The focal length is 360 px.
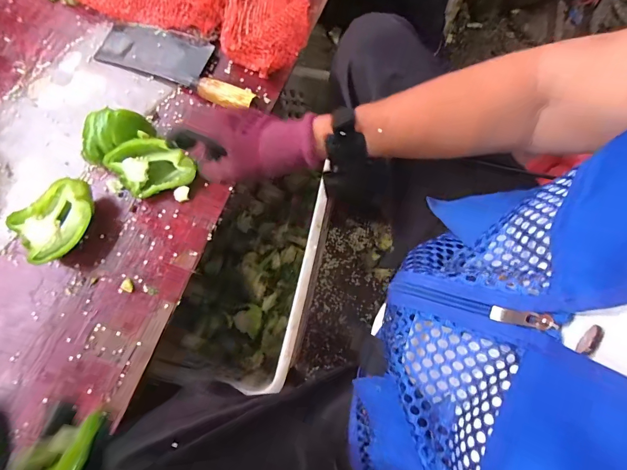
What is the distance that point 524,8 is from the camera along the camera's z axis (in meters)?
0.95

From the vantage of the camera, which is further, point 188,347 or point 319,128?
point 188,347

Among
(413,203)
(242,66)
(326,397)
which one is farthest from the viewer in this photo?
(242,66)

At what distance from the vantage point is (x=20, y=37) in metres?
0.56

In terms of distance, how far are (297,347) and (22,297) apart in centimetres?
50.5

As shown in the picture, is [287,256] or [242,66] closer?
[242,66]

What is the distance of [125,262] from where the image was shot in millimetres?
466

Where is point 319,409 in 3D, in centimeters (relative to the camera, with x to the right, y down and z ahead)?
(0.7, 19.3, 39.9)

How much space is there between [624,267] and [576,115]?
0.16 metres

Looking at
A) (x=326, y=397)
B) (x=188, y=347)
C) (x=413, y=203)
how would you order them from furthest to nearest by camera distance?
1. (x=188, y=347)
2. (x=413, y=203)
3. (x=326, y=397)

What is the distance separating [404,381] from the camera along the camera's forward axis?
0.23 m

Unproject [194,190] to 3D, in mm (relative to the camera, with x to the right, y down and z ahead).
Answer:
(-159, -60, 484)

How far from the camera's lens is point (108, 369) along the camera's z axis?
0.44 meters

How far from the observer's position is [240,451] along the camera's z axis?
0.35 m

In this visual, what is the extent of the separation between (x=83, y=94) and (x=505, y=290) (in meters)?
0.60

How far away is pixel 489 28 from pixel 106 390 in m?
1.14

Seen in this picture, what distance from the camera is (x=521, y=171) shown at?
39.6cm

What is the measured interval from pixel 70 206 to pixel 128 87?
8.02 inches

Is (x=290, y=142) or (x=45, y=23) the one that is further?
(x=45, y=23)

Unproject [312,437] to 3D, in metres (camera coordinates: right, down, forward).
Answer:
(-0.001, 0.209, 0.374)

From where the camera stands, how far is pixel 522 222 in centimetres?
22.4

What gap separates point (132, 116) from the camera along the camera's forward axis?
47.1 cm

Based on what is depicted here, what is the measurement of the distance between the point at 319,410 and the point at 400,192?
0.29m
